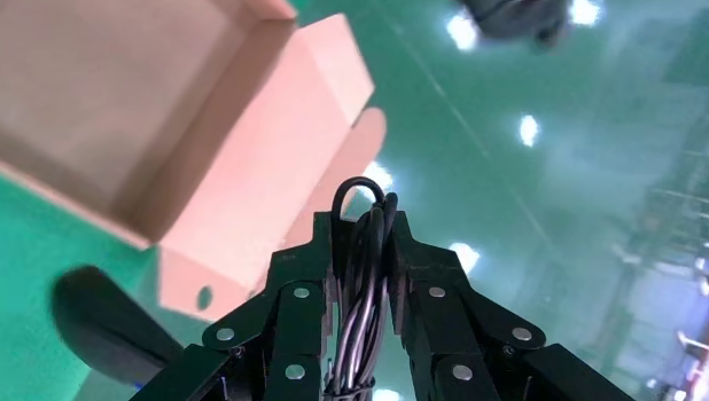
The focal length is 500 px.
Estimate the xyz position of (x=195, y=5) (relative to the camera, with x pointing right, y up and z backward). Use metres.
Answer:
(-0.134, 0.164, -0.421)

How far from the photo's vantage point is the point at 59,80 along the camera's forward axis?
35.9 cm

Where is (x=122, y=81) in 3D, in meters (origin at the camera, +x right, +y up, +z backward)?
(-0.184, 0.094, -0.391)

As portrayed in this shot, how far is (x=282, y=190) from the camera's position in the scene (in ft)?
1.704

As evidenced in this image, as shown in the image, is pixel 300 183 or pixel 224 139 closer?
pixel 224 139

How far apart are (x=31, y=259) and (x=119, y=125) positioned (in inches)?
4.89

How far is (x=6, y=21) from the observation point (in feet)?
1.082

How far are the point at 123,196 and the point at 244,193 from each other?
0.117 meters

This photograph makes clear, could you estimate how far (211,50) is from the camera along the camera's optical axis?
43.9 cm

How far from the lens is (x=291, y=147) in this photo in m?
0.516

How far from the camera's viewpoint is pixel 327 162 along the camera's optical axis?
55.6 centimetres

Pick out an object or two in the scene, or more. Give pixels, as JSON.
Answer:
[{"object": "mouse", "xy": [107, 325]}]

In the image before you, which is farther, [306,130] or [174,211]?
[306,130]

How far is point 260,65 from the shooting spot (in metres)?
0.443

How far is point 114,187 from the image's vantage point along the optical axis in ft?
1.321

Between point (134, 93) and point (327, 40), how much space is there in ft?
0.696

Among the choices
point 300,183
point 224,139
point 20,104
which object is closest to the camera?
point 20,104

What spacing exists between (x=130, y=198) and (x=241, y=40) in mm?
173
